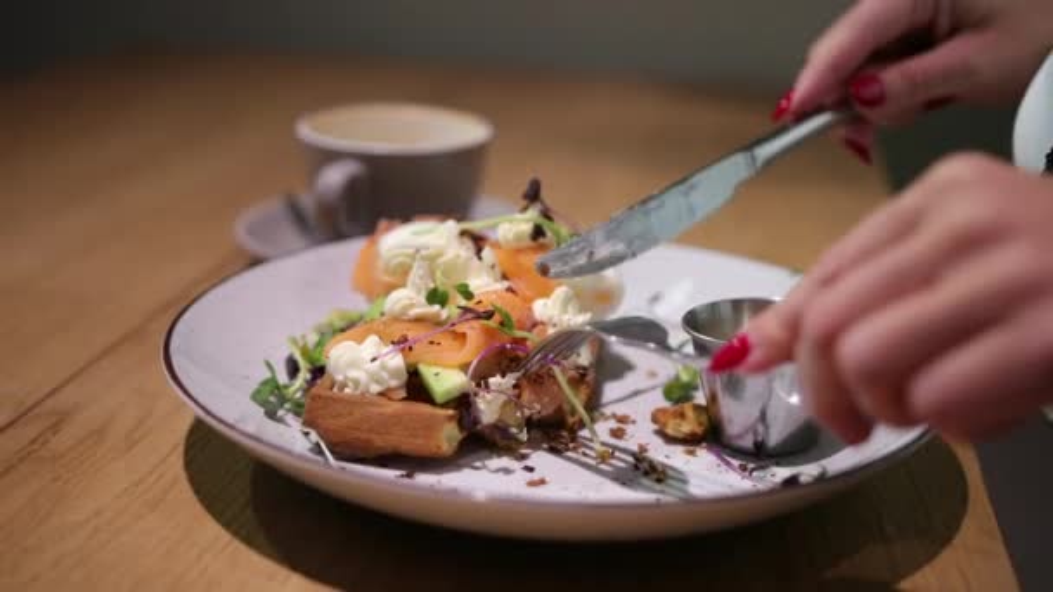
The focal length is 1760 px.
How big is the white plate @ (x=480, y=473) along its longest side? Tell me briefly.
25.6 cm.
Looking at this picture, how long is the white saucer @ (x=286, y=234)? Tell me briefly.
Around 13.8 cm long.
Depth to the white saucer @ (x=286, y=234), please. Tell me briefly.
Looks like 87.7 cm.
